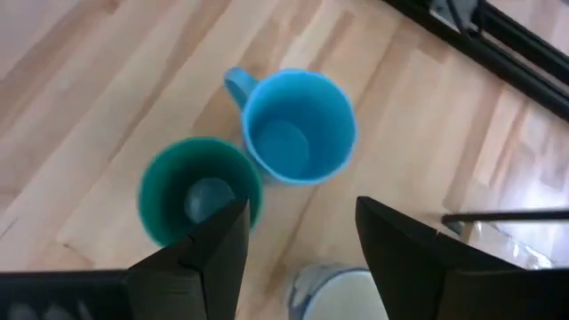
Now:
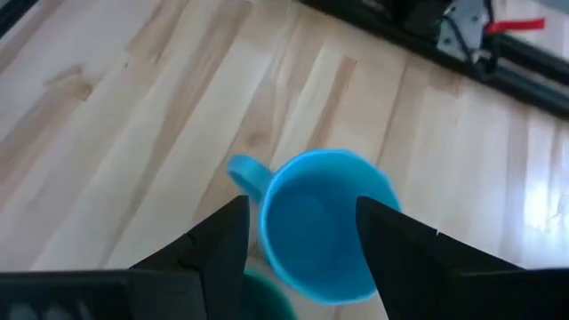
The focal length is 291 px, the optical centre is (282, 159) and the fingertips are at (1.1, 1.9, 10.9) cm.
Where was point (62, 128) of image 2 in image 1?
[91, 35]
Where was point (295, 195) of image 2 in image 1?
[280, 117]
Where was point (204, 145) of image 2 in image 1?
[210, 66]
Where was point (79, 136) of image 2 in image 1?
[105, 44]
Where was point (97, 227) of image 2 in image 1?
[114, 121]
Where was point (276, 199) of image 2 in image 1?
[263, 119]
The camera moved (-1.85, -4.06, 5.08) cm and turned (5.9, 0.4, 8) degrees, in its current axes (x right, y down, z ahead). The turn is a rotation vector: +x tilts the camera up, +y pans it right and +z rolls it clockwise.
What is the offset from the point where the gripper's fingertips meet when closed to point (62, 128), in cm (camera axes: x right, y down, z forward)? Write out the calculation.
In image 1: (91, 35)
Lens distortion: small
With the camera's turn undone = (91, 35) rotated by (-5.9, -0.4, -8) degrees = (81, 95)
Shift in y = 95 - 128 = -33 px
Pixels from centre = 95 - 159 = -64 px
Depth = (focal length * move down - pixels from centre * move ahead) / shift = (291 * (-4.06) - (-64) * 5.08) / (-33) = (-1181.46 - (-325.12)) / (-33) = -856.34 / (-33) = 25.9 cm
Right of the camera: about -19.9 cm
Down from the camera: about -2.8 cm
From the fingertips = (right, down, depth) - fingertips = (-19.9, -2.8, 25.9) - (1.1, 1.9, 10.9) = (-21.0, -4.7, 15.0) cm
Between the fingers? no
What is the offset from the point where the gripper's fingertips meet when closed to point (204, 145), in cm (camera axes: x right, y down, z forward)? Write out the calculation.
In image 1: (210, 66)
Lens distortion: small
With the camera's turn undone = (210, 66) rotated by (-5.9, -0.4, -8) degrees = (200, 109)
Shift in y = 109 - 145 = -36 px
Pixels from centre = 109 - 159 = -50 px
Depth = (focal length * move down - pixels from centre * move ahead) / shift = (291 * (-4.06) - (-50) * 5.08) / (-36) = (-1181.46 - (-254)) / (-36) = -927.46 / (-36) = 25.8 cm
Right of the camera = (x - centre x) * depth / focal length = (204 - 282) * 25.8 / 291 = -6.9 cm
Down from the camera = (y - centre y) * depth / focal length = (145 - 159) * 25.8 / 291 = -1.2 cm
From the fingertips = (right, down, depth) - fingertips = (-6.9, -1.2, 25.8) - (1.1, 1.9, 10.9) = (-8.0, -3.1, 14.9) cm
Between the fingers? no
